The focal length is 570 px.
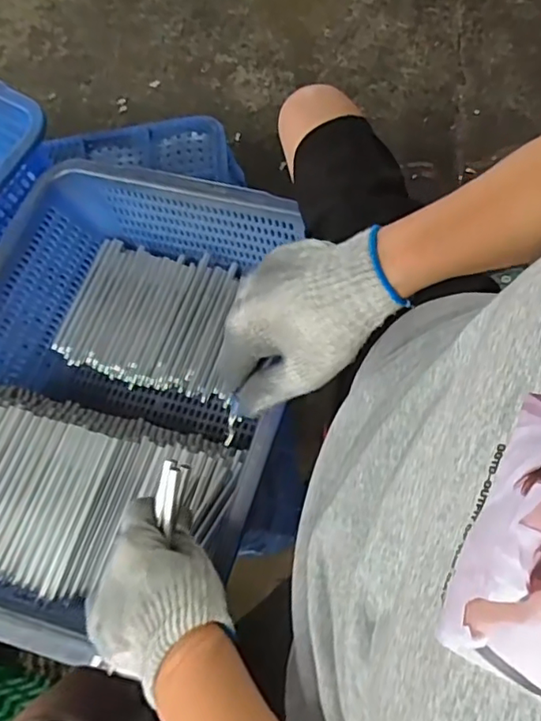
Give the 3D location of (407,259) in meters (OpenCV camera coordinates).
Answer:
(0.079, -0.058, 0.305)

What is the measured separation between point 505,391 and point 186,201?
1.625 ft

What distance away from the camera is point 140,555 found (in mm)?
420

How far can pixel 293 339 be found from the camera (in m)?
0.328

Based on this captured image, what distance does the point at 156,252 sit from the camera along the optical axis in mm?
737

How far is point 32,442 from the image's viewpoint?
0.617 meters

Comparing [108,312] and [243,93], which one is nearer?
[108,312]

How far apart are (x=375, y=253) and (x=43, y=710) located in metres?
0.493

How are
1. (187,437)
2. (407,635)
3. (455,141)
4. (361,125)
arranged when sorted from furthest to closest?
(455,141), (187,437), (361,125), (407,635)

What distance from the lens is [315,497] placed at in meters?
0.426

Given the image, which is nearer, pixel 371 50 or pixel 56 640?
pixel 56 640

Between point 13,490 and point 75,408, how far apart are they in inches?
4.20

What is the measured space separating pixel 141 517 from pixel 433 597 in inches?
11.05

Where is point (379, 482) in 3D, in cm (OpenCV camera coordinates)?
(6.6, 6.8, 32.2)

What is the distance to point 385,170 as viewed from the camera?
1.601 ft

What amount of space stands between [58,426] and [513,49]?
3.472 feet

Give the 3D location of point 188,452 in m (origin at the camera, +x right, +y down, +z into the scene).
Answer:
(-0.069, 0.084, 0.583)

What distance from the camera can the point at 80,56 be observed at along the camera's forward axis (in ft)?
4.156

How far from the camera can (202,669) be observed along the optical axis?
375 mm

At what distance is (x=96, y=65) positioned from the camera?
4.117ft

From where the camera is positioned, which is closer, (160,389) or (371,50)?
(160,389)

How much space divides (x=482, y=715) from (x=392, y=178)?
42.1cm

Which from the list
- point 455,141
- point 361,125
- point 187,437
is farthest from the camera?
point 455,141
